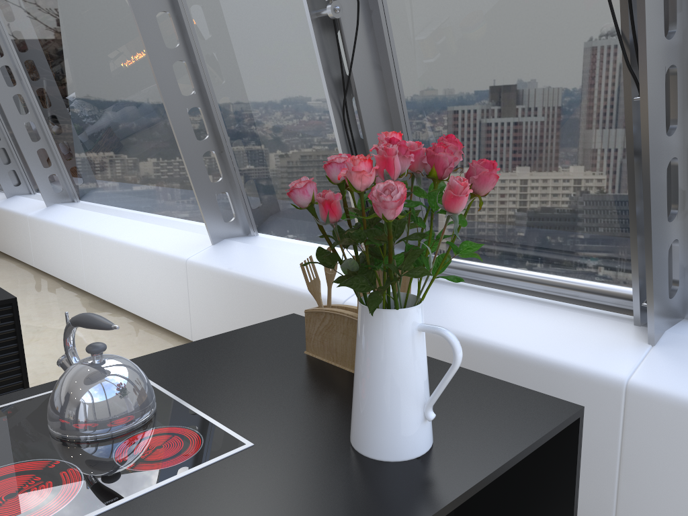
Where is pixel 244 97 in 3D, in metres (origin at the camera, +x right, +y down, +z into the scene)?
(-0.61, -0.98, 3.64)

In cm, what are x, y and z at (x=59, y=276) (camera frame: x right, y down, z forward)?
(-288, 19, 603)

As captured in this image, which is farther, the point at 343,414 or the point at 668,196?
the point at 668,196

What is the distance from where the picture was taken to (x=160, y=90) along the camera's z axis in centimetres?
371

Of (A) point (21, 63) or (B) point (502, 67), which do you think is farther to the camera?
(A) point (21, 63)

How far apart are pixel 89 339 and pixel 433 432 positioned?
12.4 ft

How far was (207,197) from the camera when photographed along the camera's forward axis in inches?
159

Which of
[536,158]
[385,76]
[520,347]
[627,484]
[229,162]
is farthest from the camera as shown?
[229,162]

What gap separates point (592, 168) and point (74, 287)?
5.17 meters

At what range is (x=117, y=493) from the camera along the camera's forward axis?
101 cm

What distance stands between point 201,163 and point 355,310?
8.99 ft

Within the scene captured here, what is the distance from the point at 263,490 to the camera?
102 cm

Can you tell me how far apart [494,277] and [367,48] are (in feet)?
3.85

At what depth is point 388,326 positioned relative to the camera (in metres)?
1.06

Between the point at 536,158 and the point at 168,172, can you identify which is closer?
the point at 536,158

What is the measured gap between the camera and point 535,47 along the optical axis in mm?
2218

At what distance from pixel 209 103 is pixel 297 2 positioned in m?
1.16

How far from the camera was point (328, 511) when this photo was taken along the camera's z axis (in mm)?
956

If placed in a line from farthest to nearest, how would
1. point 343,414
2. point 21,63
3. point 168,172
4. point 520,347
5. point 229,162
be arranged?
point 21,63
point 168,172
point 229,162
point 520,347
point 343,414

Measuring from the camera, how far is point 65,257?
5.80 m

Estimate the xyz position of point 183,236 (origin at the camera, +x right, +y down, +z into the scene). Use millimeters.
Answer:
(-1209, -164, 4478)

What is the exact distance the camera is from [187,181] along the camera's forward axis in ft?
15.3

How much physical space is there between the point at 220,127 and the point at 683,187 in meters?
2.84
